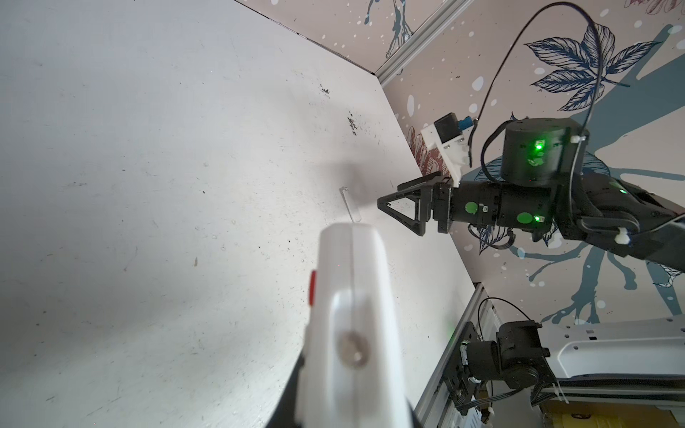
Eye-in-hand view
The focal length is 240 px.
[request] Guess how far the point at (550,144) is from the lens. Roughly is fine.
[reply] 25 cm.
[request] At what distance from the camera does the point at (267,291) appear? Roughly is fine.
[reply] 27 cm.
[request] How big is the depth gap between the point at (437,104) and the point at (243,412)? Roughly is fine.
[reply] 55 cm.
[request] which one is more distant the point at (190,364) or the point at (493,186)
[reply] The point at (493,186).
